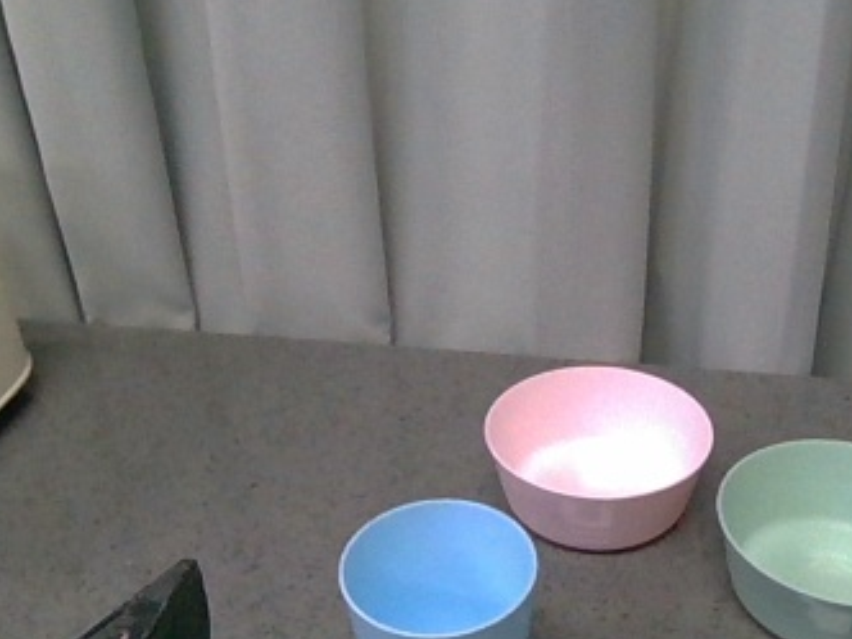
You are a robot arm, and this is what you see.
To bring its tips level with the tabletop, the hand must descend 281 millimeters.
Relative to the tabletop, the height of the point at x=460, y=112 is 168 millimeters.
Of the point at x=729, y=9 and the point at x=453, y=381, the point at x=453, y=381 is lower.
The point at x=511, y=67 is 198 millimeters above the tabletop.
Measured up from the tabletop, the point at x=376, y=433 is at 0 millimeters.
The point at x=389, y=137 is 146 millimeters above the tabletop.
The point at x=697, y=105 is 170 millimeters above the tabletop.
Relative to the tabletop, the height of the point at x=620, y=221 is 102 millimeters.
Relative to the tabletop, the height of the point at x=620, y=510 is 37 millimeters.
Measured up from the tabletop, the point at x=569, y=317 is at 33 millimeters.
